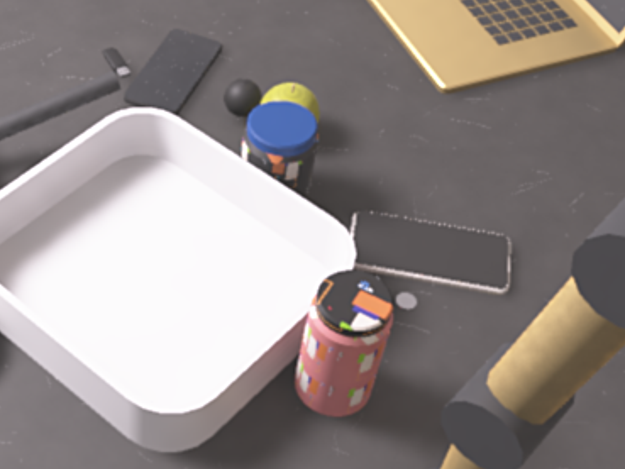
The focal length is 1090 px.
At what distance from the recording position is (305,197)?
1148mm

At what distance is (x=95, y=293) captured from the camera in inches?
40.92

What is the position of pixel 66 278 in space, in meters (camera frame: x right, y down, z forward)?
(-0.240, 0.043, 1.047)

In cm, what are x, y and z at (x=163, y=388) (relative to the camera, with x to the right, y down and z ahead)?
(-13.5, 14.0, 97.8)

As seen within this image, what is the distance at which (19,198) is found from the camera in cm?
105.1

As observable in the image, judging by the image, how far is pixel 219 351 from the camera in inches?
39.92

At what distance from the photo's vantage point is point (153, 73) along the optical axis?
1254 mm

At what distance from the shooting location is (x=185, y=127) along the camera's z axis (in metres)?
1.119

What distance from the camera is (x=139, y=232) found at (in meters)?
1.098

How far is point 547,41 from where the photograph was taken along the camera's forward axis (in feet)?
4.482

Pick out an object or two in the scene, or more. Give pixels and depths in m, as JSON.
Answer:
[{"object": "phone", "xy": [431, 253], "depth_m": 1.122}, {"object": "jar", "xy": [344, 342], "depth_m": 0.900}]
